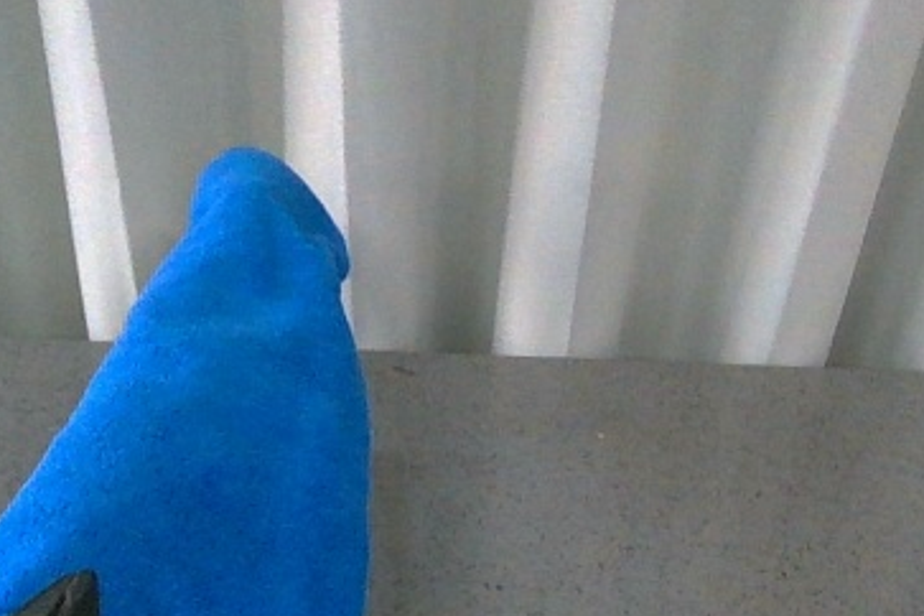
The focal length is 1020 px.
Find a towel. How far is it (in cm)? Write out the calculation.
Pixel: (202, 482)
Endpoints: (80, 403), (366, 575)
Size in pixels = sqrt((366 - 80)^2 + (575 - 403)^2) = 334 px
Real size: about 11.2 cm
Distance = focal length * real size / size in pixels = 1020 * 11.2 / 334 = 34.2 cm
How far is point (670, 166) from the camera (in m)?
0.667
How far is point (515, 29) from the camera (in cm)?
60.9
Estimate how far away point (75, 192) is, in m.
0.645
